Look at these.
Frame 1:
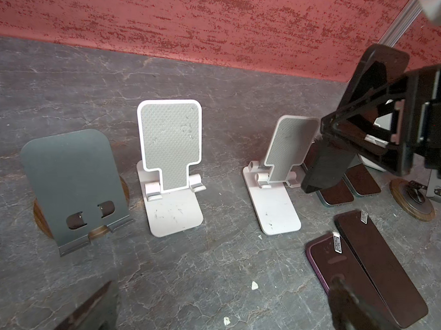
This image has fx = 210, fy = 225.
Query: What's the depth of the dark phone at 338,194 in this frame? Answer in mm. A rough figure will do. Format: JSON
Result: {"result_mm": 370}
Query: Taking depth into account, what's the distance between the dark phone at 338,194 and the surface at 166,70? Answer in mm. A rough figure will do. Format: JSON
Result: {"result_mm": 419}
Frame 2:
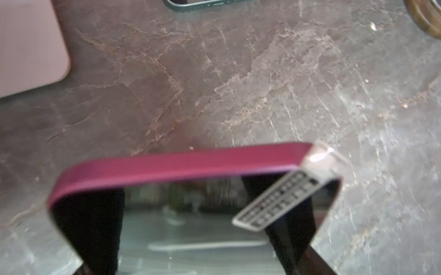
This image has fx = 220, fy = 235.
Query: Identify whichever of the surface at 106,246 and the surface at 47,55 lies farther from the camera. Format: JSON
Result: {"result": "surface at 47,55"}
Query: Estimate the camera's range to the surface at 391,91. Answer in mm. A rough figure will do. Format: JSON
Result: {"result_mm": 182}
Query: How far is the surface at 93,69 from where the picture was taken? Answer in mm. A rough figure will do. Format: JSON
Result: {"result_mm": 122}
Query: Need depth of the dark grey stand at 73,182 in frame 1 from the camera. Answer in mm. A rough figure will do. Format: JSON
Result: {"result_mm": 200}
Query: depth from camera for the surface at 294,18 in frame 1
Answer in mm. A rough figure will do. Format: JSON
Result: {"result_mm": 540}
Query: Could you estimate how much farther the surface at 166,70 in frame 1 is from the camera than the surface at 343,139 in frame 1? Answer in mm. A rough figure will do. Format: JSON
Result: {"result_mm": 271}
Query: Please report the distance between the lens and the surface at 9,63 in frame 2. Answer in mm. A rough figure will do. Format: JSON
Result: {"result_mm": 104}
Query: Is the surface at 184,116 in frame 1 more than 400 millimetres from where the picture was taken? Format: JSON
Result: {"result": false}
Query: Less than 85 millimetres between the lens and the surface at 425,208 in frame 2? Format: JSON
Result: {"result": false}
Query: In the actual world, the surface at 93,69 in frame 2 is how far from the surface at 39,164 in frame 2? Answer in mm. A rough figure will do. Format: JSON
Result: {"result_mm": 60}
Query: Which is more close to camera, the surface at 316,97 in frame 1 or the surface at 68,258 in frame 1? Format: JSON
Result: {"result": "surface at 68,258 in frame 1"}
